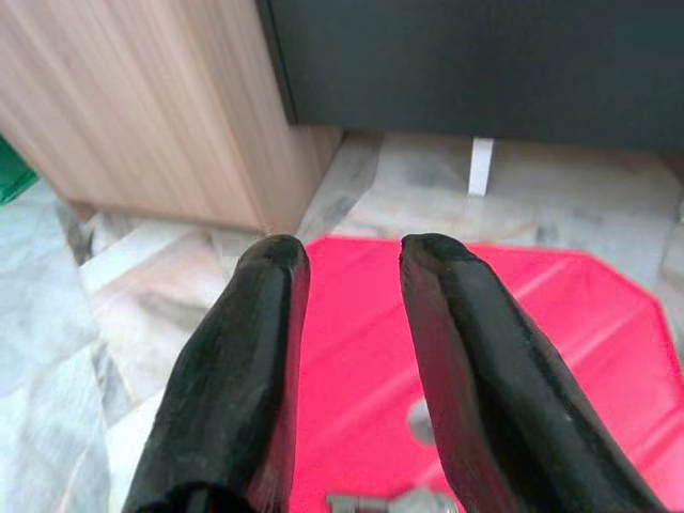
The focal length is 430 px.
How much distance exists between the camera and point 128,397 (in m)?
0.761

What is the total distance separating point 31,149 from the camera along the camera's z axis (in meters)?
0.898

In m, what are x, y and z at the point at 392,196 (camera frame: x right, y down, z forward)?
(0.115, -0.125, 0.988)

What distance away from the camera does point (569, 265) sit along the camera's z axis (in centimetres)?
28.8

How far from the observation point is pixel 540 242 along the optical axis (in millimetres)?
849

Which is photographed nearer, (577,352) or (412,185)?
(577,352)

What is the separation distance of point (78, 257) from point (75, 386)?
0.341 m

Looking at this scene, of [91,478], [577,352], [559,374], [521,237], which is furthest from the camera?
[521,237]

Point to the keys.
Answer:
(389, 506)

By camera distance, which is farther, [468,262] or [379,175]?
[379,175]

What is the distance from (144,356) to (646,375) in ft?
2.607

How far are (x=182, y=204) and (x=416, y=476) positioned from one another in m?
0.788

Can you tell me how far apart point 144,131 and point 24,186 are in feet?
2.363

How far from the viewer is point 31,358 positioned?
84.2 cm

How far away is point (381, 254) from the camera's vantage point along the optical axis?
311 mm

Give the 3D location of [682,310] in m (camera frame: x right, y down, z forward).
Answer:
(0.574, 0.100, 0.726)

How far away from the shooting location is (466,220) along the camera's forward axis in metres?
0.907

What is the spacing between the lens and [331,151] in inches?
41.83
